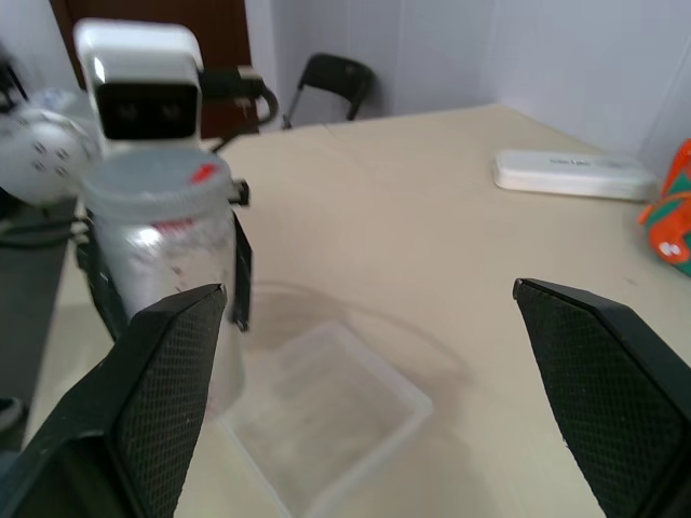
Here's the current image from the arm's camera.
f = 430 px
Input: What is the depth separation between the surface at (605,398) and the surface at (187,276), the farther of the two? Use metres. Just the number.
Output: 0.084
Input: please estimate depth for the surface at (350,414)
Use metres. Just the number.
Output: 0.301
Input: Length of the straight line joining the surface at (121,118) and the surface at (555,369)? Use metres. Just the number.
Output: 0.187
Input: Estimate the distance between the camera and the surface at (455,449). Use metres. Just the number.
Output: 0.278
Input: Find the distance between the surface at (555,369) and the camera. Use metres. Just the number.
Output: 0.085
